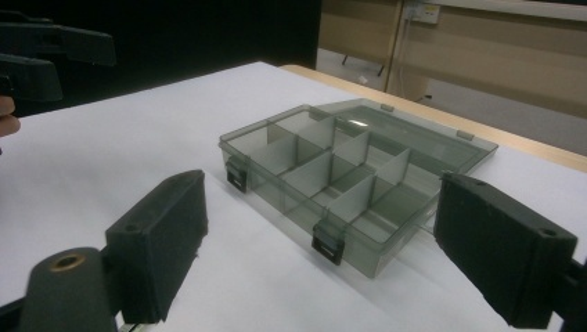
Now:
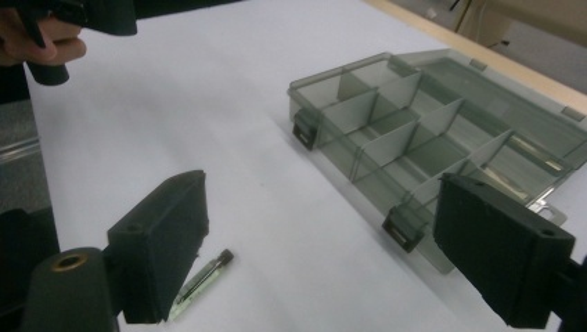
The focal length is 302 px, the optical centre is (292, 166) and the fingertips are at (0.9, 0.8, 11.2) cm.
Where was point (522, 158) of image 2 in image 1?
[427, 172]
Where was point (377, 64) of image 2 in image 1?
[298, 115]
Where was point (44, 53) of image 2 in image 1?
out of view
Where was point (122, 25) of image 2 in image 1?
[48, 91]
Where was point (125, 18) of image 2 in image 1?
[50, 86]
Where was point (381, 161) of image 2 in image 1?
[307, 191]
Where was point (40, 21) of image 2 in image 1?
out of view
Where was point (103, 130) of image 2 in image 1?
[38, 202]
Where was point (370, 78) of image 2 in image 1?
[293, 126]
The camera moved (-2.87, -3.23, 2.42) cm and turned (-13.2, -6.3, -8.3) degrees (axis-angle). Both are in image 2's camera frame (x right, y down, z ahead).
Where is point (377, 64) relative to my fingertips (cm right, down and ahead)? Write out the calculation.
Same point in image 1: (298, 115)
Lens distortion: small
With the camera's turn undone = (298, 115) rotated by (13.2, 6.3, 8.3) degrees = (346, 42)
Parallax in x = 346 - 377 = -31 px
Pixels from centre = 346 - 292 = 54 px
Depth = (focal length * move right - pixels from centre * move ahead) / parallax = (302 * (-2.87) - 54 * 2.42) / (-31) = (-866.74 - 130.68) / (-31) = -997.42 / (-31) = 32.2 cm
Right of the camera = (x - centre x) * depth / focal length = (377 - 292) * 32.2 / 302 = 9.1 cm
Down from the camera = (y - centre y) * depth / focal length = (64 - 166) * 32.2 / 302 = -10.9 cm
From the fingertips = (right, down, depth) - fingertips = (9.1, -10.9, 32.2) - (0.9, 0.8, 11.2) = (8.2, -11.7, 21.0) cm
Between the fingers? no
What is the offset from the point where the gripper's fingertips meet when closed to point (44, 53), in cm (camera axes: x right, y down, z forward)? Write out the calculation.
Same point in image 1: out of view, so can't triangulate
Estimated depth ~ 19.2 cm
Right of the camera ~ -15.9 cm
Down from the camera ~ -7.3 cm
From the fingertips = (right, down, depth) - fingertips = (-15.9, -7.3, 19.2) - (0.9, 0.8, 11.2) = (-16.8, -8.1, 8.0) cm
Between the fingers? no
